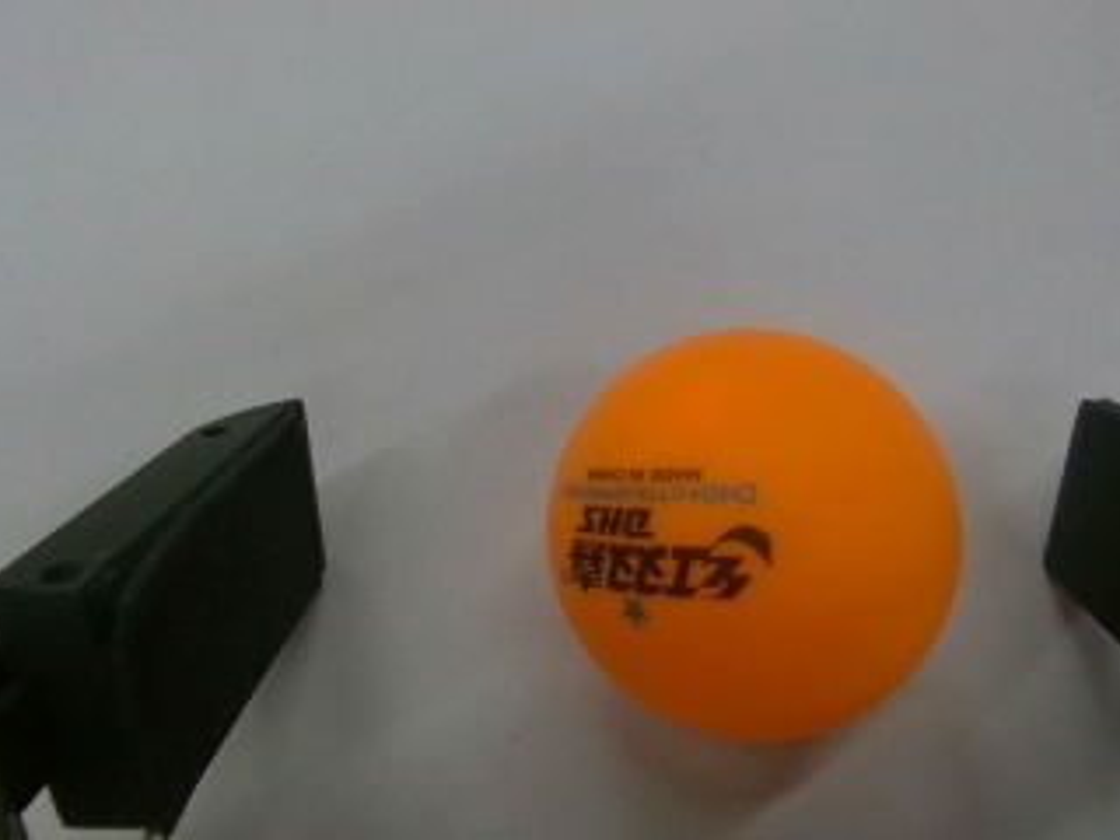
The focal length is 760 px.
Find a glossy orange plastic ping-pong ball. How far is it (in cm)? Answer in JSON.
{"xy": [757, 533], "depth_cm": 5.9}
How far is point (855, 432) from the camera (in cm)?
6.4
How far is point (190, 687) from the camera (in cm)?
6.5
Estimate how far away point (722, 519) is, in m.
0.060
